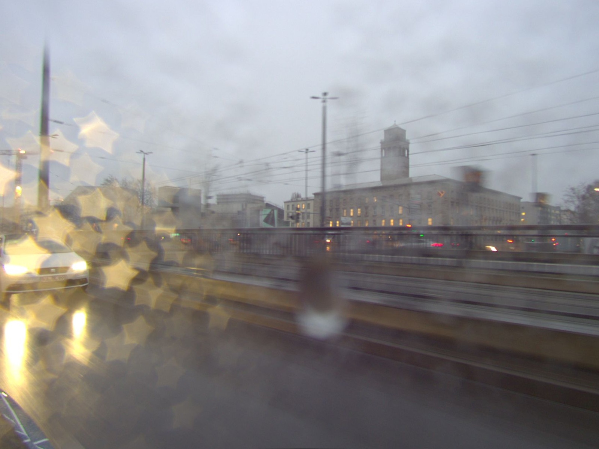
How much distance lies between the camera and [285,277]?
14372 mm

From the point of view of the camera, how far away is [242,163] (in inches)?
1160

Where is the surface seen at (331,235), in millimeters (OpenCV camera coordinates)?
(1130, 377, 13046)

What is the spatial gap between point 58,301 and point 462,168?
40.9ft

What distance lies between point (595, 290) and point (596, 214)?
1367 inches

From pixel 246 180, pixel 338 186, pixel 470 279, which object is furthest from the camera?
pixel 246 180

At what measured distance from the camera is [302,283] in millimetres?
13583

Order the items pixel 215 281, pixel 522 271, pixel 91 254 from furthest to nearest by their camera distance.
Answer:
pixel 215 281, pixel 91 254, pixel 522 271

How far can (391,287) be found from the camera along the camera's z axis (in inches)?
439

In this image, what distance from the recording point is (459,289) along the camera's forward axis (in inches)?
386

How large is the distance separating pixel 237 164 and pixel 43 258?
2068 centimetres

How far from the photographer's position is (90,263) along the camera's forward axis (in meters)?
12.7

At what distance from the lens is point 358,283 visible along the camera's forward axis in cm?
1194

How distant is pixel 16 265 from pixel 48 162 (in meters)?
13.9

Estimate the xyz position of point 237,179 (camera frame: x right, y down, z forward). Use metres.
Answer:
(-4.78, -3.41, 29.18)

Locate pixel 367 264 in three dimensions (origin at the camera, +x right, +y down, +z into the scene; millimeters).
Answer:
(2508, 1425, 13592)

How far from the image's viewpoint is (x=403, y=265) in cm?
1326

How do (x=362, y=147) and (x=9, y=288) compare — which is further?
(x=362, y=147)

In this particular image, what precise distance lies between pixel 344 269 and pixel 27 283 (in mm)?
8739

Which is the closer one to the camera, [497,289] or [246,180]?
[497,289]

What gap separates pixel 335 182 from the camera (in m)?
16.1

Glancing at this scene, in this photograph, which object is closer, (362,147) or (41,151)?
(362,147)

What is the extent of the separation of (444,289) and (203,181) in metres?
14.7
